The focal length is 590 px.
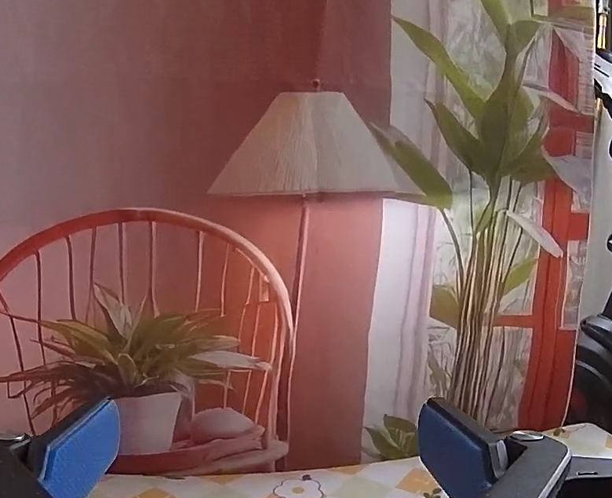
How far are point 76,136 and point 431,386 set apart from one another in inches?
24.14

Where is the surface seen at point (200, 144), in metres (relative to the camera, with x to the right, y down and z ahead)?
(-0.116, -0.116, 0.639)

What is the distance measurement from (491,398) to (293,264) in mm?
427

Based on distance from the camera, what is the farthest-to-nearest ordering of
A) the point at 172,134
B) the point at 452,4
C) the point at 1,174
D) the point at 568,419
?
the point at 568,419 → the point at 452,4 → the point at 172,134 → the point at 1,174

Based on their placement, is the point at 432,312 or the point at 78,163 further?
the point at 432,312

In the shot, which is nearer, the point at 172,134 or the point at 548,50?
the point at 172,134

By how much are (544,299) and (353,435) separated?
0.373 metres

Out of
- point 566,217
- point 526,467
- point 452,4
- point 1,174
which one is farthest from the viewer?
point 566,217

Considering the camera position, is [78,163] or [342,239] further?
[342,239]

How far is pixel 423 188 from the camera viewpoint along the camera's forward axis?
0.772 meters

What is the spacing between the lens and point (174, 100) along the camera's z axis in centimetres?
61.4

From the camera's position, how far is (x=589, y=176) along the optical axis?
2.864ft

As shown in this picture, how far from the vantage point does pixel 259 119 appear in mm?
655

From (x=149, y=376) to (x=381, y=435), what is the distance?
0.365 meters

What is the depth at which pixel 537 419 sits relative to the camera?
36.85 inches

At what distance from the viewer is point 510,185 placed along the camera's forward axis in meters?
0.821

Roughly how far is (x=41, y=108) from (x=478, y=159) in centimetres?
56.8

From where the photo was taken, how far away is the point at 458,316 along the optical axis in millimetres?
850

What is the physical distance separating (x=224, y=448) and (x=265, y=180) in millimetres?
375

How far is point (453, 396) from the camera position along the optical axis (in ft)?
2.898

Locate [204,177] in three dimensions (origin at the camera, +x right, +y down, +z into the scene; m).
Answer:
(-0.114, -0.081, 0.651)

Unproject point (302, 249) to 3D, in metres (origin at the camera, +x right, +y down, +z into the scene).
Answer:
(-0.004, 0.000, 0.728)

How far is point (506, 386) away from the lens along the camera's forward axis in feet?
2.967
